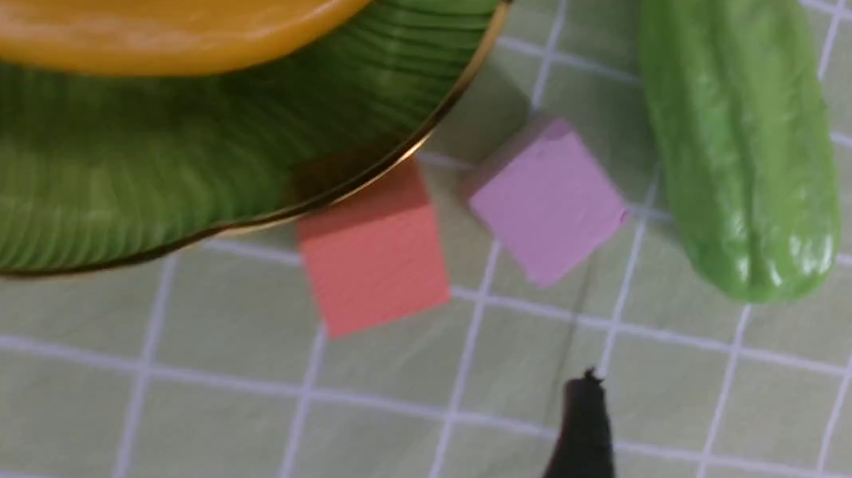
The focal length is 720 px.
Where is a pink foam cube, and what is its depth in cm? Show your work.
Position in the image: (542, 195)
Edge pixels: (498, 240), (595, 160)
Size in pixels = sqrt((595 - 498)**2 + (240 - 160)**2) = 126 px
Real size ~ 3.4 cm
Depth = focal length * real size / size in pixels = 720 * 3.4 / 126 = 19.4 cm
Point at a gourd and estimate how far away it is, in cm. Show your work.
Position in the image: (737, 107)
Edge pixels: (655, 139), (826, 111)
Size in pixels = sqrt((826 - 655)**2 + (139 - 111)**2) = 173 px
Real size ~ 4.8 cm
Depth = focal length * real size / size in pixels = 720 * 4.8 / 173 = 20.0 cm
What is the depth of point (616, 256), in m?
0.24
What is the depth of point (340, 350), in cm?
23.0
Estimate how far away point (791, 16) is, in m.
0.20
